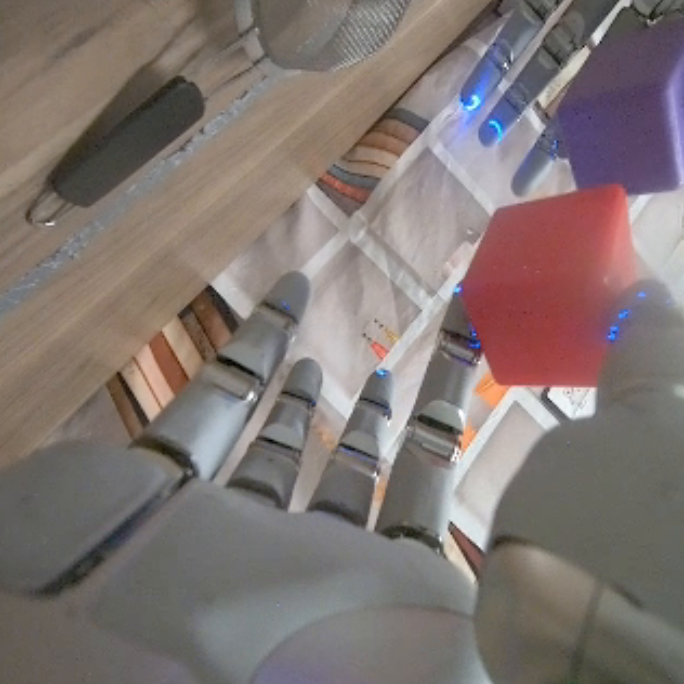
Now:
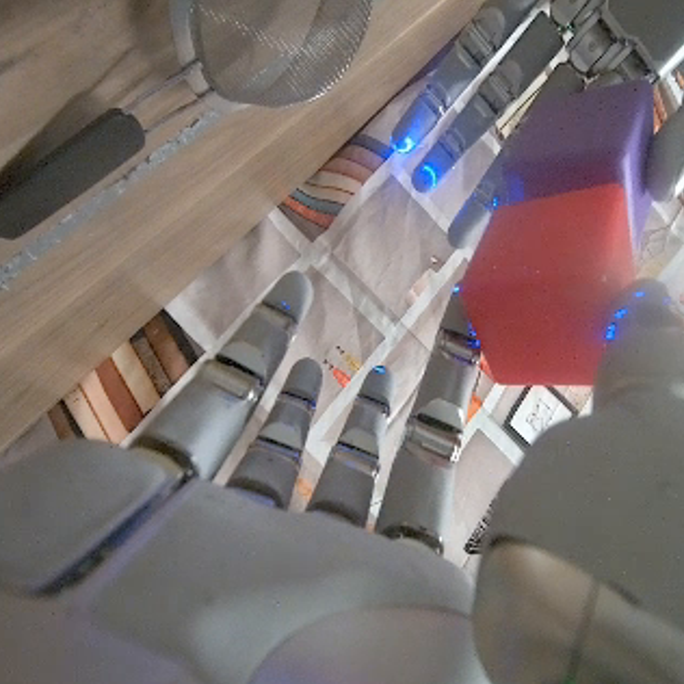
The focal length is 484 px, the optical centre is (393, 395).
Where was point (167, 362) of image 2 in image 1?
[214, 336]
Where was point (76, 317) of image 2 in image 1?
[134, 289]
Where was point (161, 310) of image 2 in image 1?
[207, 286]
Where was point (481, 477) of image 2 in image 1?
[513, 455]
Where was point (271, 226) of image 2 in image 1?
[309, 202]
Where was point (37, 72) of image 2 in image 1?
[112, 42]
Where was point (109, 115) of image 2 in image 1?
[174, 83]
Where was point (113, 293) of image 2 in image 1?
[166, 266]
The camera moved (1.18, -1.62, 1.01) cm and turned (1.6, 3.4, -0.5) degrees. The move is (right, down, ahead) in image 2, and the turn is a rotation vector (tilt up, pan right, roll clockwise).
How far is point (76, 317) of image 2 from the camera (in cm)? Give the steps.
Match in image 1: (134, 289)
Lens distortion: small, but non-square pixels can throw off triangulation
Depth ≈ 39.8 cm
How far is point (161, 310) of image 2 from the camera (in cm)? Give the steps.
Match in image 1: (207, 286)
Lens distortion: small, but non-square pixels can throw off triangulation
Depth ≈ 55.5 cm
